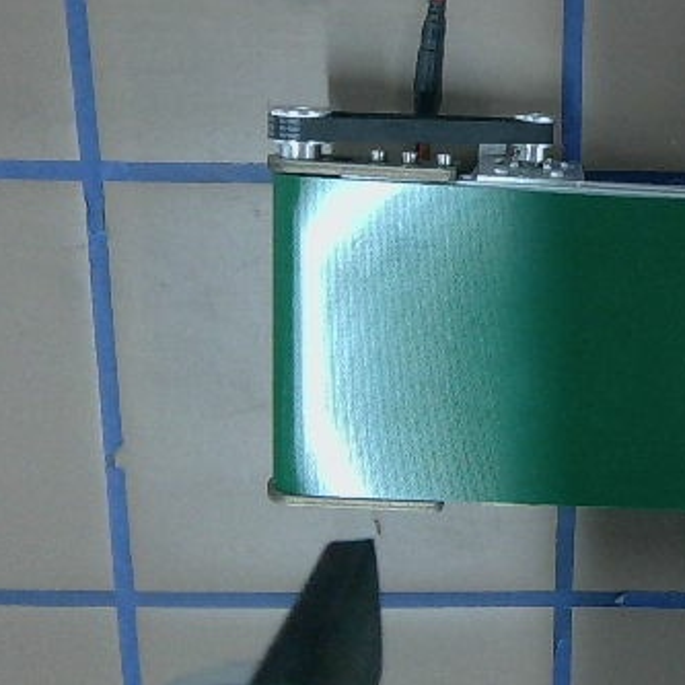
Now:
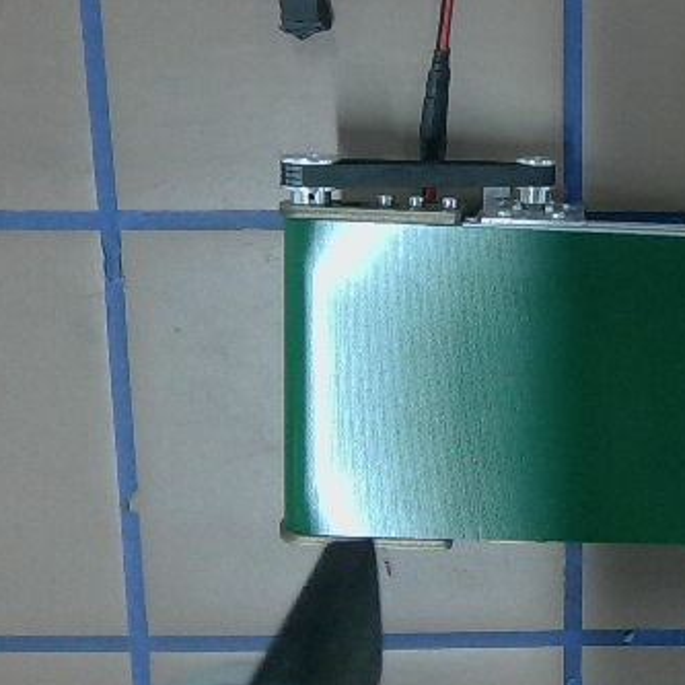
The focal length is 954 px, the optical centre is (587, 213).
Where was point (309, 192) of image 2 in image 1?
[298, 145]
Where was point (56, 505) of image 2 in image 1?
[40, 459]
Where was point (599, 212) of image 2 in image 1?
[598, 171]
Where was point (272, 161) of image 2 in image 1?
[260, 113]
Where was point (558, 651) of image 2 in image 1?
[549, 611]
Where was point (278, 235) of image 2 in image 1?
[267, 189]
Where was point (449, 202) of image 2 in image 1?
[443, 159]
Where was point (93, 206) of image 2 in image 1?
[75, 156]
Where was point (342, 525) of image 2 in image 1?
[332, 486]
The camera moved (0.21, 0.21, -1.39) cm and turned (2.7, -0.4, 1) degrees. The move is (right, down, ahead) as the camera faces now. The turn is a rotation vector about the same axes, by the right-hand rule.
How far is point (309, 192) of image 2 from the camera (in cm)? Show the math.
Same point in image 1: (298, 145)
Lens distortion: small
Corrected for the turn = (298, 145) rotated by (-2.7, 0.4, -1) degrees = (305, 195)
Parallax in x = 305 - 309 = -4 px, too small to triangulate
Estimated depth ≈ 42.4 cm
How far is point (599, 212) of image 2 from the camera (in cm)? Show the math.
Same point in image 1: (598, 171)
Lens distortion: small
Corrected for the turn = (598, 171) rotated by (-2.7, 0.4, -1) degrees = (604, 216)
Parallax in x = 604 - 599 = 5 px, too small to triangulate
Estimated depth ≈ 50.1 cm
